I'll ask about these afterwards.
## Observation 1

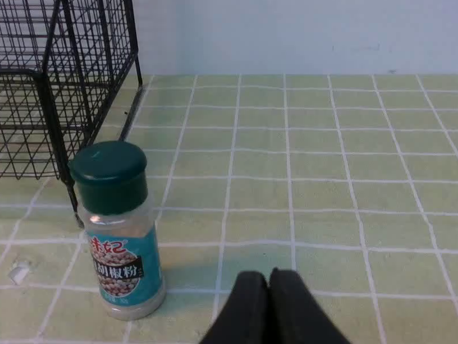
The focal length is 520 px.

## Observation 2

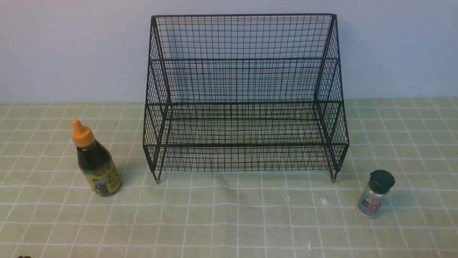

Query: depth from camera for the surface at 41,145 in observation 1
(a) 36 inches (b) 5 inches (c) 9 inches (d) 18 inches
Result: d
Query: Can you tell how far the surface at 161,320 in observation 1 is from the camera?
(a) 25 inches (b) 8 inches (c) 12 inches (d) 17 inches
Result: c
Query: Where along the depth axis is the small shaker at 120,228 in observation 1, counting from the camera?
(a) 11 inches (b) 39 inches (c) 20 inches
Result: a
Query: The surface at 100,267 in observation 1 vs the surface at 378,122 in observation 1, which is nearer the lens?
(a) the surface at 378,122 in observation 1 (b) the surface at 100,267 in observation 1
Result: b
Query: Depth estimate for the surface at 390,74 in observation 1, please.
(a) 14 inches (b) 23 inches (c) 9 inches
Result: b
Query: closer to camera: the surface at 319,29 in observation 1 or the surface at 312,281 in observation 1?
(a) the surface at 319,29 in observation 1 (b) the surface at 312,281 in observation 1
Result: b
